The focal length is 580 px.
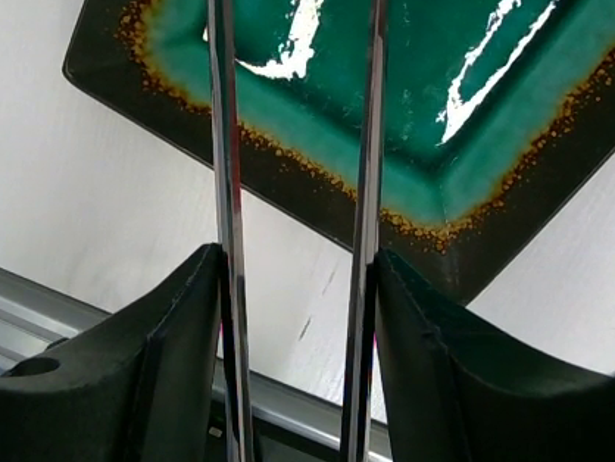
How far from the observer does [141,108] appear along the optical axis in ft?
0.80

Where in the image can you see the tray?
[109,65]

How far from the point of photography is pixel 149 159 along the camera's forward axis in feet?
0.92

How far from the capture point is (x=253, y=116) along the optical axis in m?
0.24

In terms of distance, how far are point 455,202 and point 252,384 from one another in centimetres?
16.8

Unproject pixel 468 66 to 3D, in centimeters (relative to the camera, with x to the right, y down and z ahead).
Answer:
(6.3, -6.5, 22.1)

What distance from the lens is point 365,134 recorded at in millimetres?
239

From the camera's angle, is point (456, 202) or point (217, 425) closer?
point (456, 202)

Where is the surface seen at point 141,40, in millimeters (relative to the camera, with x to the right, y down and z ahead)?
(-69, -80, 234)

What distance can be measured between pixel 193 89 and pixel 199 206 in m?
0.07

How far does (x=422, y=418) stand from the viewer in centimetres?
9.4

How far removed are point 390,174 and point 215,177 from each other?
0.08 meters

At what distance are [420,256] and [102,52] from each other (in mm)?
162

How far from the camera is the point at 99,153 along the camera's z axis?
0.932ft

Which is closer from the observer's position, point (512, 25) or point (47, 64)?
point (512, 25)

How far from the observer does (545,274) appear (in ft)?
0.88

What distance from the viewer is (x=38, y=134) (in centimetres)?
28.5

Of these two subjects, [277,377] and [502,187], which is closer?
[502,187]
